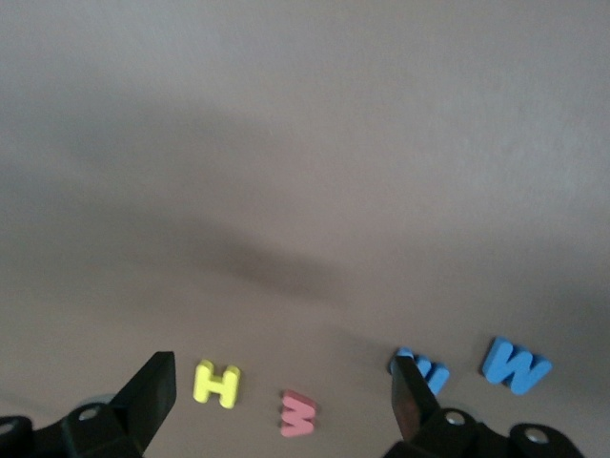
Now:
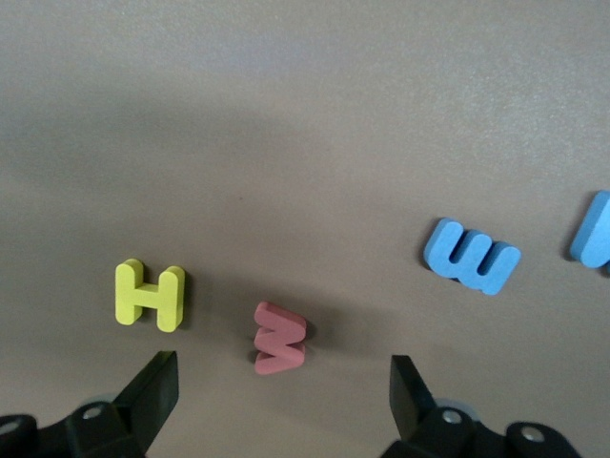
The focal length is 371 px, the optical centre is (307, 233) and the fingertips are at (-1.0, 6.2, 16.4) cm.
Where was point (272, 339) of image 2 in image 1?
[293, 415]
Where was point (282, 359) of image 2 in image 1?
[299, 427]
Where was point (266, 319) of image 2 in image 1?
[290, 402]
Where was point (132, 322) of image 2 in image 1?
[205, 402]
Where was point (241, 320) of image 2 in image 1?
[274, 402]
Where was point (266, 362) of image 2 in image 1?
[289, 428]
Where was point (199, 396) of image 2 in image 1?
[243, 449]
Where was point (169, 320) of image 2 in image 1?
[228, 400]
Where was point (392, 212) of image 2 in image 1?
[367, 342]
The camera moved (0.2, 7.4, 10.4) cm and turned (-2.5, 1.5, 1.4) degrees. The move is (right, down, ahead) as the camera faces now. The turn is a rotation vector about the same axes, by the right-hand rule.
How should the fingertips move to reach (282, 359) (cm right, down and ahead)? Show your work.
In image 1: (299, 427)
Lens distortion: too large to triangulate
Depth: about 17.5 cm
Right of the camera = (x - centre x) * depth / focal length = (282 - 307) * 17.5 / 371 = -1.2 cm
Down from the camera = (y - centre y) * depth / focal length = (359 - 233) * 17.5 / 371 = 5.9 cm
From the fingertips = (right, down, depth) - fingertips = (-1.2, 5.9, 17.5) - (-1.0, 6.2, 16.4) = (-0.2, -0.3, 1.1) cm
Between the fingers? maybe
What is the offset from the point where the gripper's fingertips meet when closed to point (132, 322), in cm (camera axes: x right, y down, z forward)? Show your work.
In image 1: (205, 402)
Lens distortion: small
Without the rotation = (205, 402) rotated by (2.5, -1.5, -1.4) degrees = (200, 386)
Disparity in x = 200 - 132 = 68 px
Pixels from centre = 200 - 307 = -107 px
Depth = (focal length * move right - pixels from centre * move ahead) / disparity = (371 * 0.2 - (-107) * 10.4) / 68 = (74.2 - (-1112.8)) / 68 = 1187 / 68 = 17.5 cm
Right of the camera: about -8.3 cm
Down from the camera: about 4.3 cm
From the fingertips = (right, down, depth) - fingertips = (-8.3, 4.3, 17.5) - (-1.0, 6.2, 16.4) = (-7.3, -1.9, 1.1) cm
Between the fingers? no
